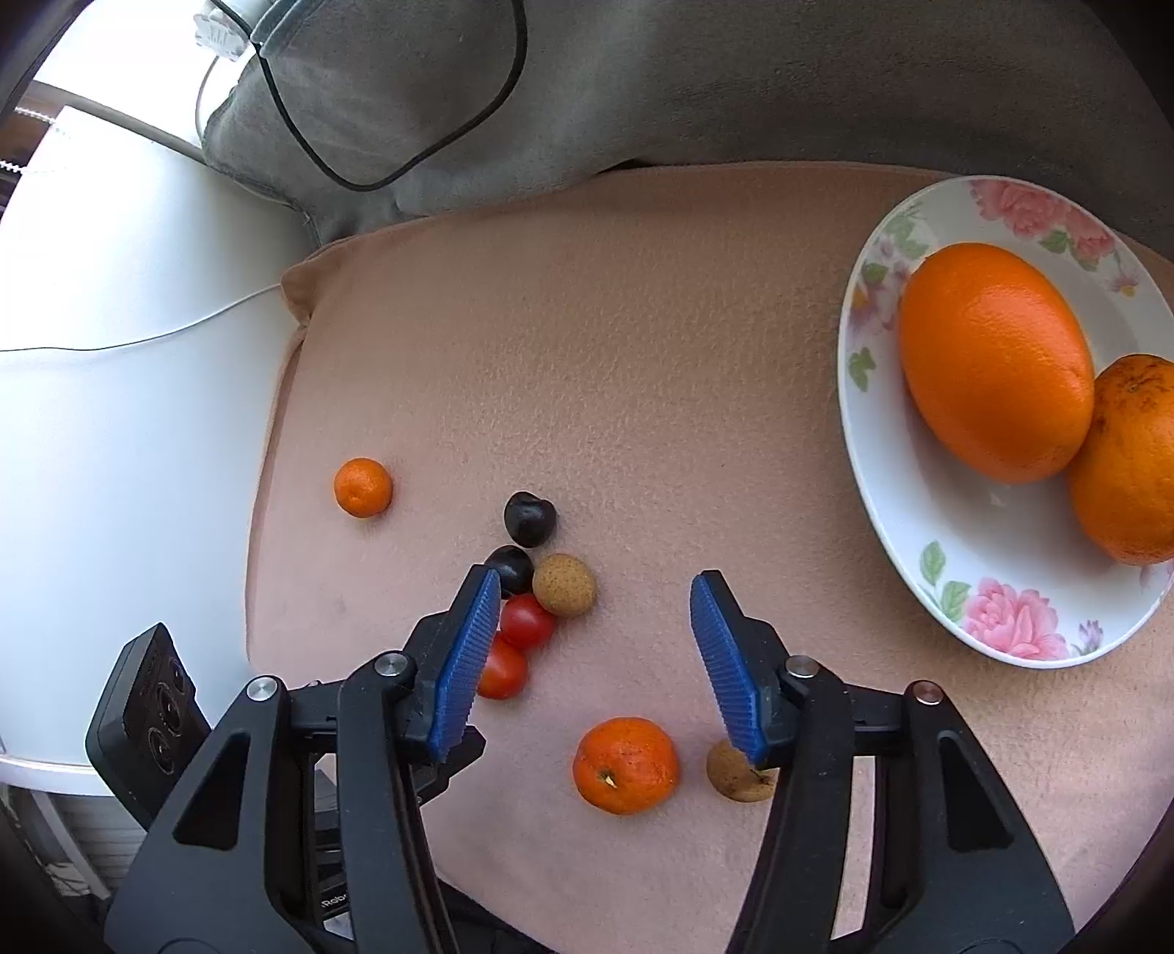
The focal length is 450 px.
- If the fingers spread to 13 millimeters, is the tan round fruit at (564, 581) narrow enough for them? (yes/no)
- no
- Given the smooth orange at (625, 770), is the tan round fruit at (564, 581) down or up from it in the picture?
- up
